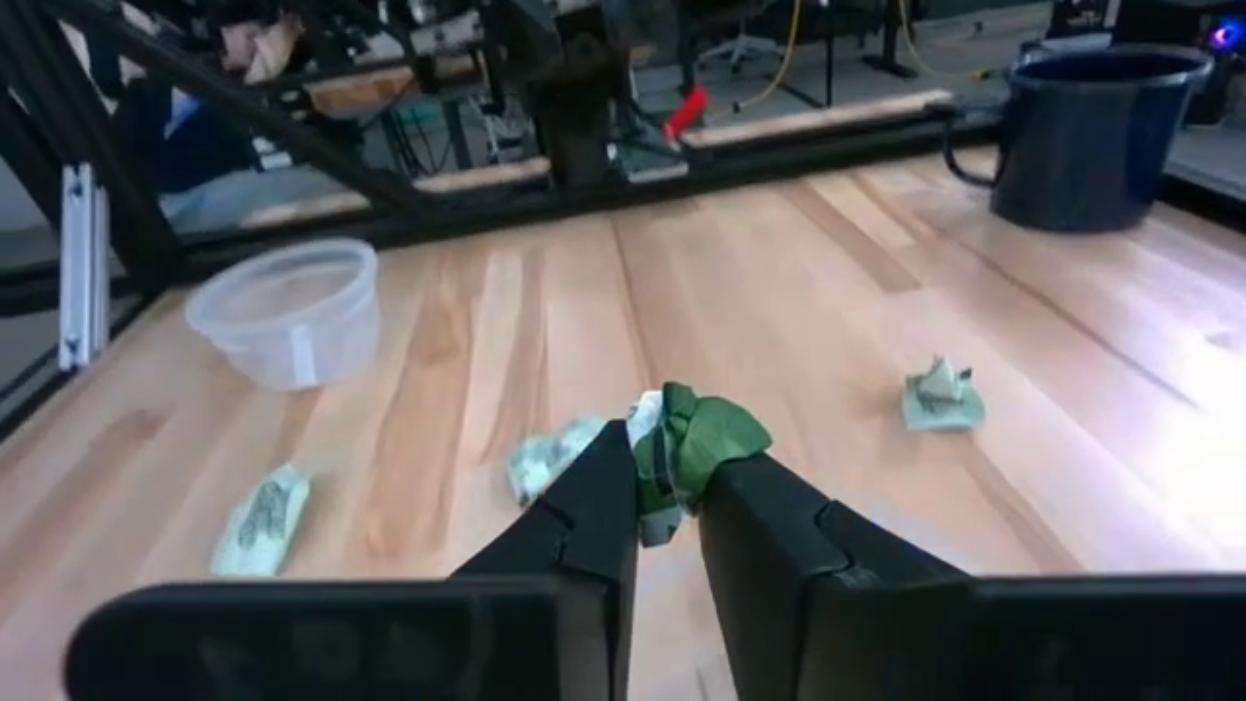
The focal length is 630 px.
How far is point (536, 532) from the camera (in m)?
0.067
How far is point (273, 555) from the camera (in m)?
0.255
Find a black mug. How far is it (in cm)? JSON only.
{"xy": [1093, 110], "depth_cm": 35.4}
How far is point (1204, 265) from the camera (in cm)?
33.9
